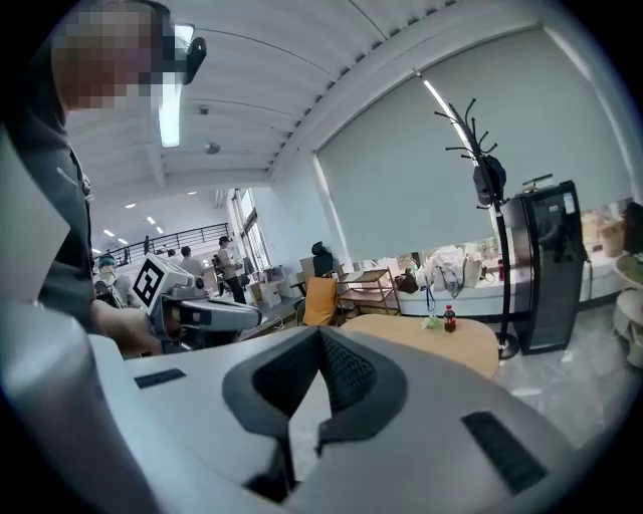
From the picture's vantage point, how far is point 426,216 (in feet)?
4.39

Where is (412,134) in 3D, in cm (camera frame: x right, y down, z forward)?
(91.5, -122.8, 116.3)

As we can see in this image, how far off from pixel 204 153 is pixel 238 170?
77.5cm

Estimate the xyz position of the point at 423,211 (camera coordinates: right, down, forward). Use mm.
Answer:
(1029, -441, 1348)

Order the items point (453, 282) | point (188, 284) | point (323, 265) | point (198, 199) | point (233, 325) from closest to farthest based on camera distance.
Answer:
point (233, 325)
point (188, 284)
point (453, 282)
point (323, 265)
point (198, 199)

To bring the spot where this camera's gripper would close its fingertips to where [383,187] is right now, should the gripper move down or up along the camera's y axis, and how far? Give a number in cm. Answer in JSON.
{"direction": "up", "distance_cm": 83.2}

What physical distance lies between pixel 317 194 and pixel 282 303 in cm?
210.4

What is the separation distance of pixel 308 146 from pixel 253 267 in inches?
188.79

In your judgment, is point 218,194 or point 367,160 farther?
point 218,194

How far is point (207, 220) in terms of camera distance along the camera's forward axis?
18.839 feet

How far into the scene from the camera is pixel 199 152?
1563mm

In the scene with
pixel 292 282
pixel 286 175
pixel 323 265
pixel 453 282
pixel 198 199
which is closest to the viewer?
pixel 453 282

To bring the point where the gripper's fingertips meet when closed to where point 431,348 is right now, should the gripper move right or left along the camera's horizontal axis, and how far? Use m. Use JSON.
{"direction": "right", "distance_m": 0.558}

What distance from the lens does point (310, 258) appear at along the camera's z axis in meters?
2.53

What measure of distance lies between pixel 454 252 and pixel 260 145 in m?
3.01

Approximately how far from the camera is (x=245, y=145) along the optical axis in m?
1.88

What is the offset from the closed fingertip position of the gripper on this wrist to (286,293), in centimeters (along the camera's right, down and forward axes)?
(-73.7, 76.7, 296.7)

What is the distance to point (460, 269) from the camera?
1062 mm

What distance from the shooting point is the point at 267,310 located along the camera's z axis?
2.70 metres

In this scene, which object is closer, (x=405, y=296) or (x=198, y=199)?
(x=405, y=296)

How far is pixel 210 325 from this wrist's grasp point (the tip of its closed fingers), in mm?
161

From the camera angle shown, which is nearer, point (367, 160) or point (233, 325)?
point (233, 325)

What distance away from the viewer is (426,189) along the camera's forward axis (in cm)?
126.3

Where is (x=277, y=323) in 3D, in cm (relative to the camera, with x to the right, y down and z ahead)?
(-70.8, 110.2, 223.6)

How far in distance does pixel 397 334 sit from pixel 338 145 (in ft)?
7.59

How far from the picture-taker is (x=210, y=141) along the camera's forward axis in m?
1.49

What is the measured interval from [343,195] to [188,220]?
6803mm
